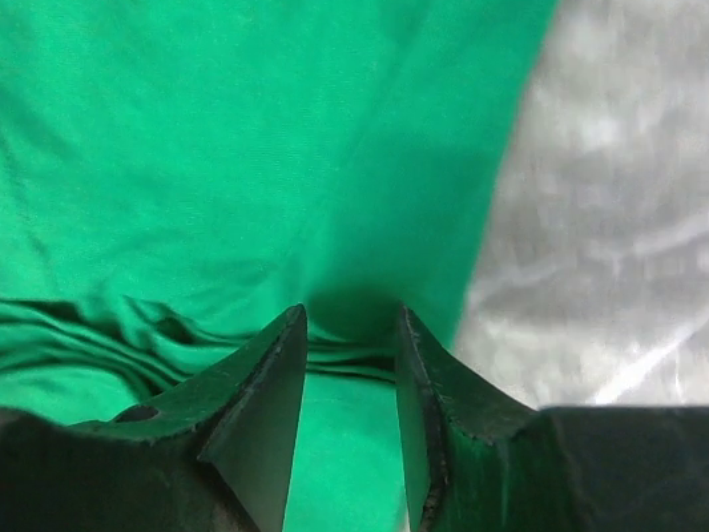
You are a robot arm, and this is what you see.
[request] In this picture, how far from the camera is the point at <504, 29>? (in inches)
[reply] 4.7 inches.
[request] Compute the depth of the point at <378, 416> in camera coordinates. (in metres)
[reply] 0.183 metres.
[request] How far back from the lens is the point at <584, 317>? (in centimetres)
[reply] 15.7 centimetres.
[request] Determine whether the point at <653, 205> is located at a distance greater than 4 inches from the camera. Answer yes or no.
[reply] Yes.
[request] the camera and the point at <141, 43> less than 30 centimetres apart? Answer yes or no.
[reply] Yes.
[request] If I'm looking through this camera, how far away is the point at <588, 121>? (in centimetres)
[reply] 12.8 centimetres.
